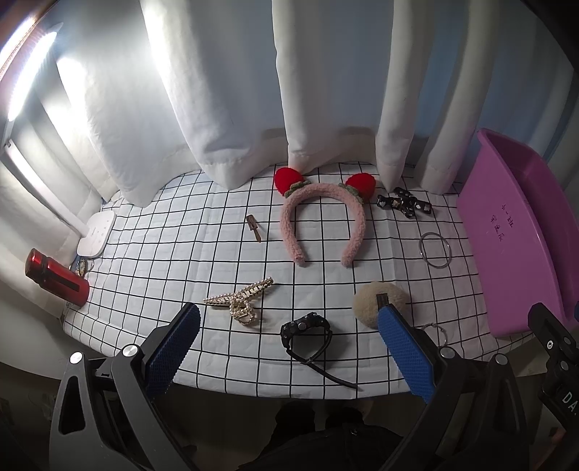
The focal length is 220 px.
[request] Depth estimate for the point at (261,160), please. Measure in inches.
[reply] The camera is separated from the point at (261,160) by 16.9 inches.
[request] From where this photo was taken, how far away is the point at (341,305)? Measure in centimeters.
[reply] The camera sees the point at (341,305) at a depth of 30.7 centimeters.
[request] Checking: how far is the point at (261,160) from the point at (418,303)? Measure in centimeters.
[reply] Between the point at (261,160) and the point at (418,303), the distance is 39.1 centimeters.
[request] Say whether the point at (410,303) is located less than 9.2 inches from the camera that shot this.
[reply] no
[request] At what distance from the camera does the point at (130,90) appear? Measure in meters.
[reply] From the viewpoint of this photo, the point at (130,90) is 0.253 meters away.
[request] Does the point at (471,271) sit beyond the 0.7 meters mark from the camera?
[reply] no
